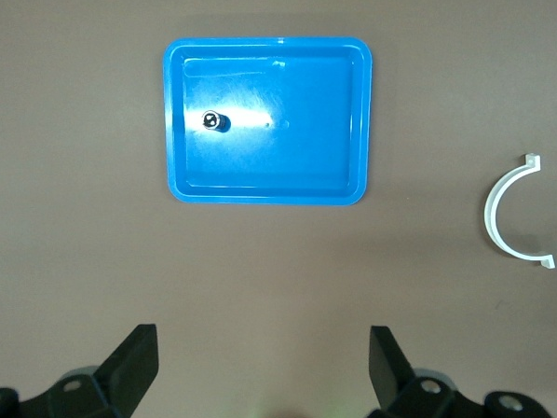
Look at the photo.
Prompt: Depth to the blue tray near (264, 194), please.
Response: 61.7 centimeters

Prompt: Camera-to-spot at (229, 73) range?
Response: 60.3 centimeters

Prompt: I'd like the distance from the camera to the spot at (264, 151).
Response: 62.2 centimeters

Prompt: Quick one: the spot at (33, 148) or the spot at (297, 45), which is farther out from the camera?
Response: The spot at (33, 148)

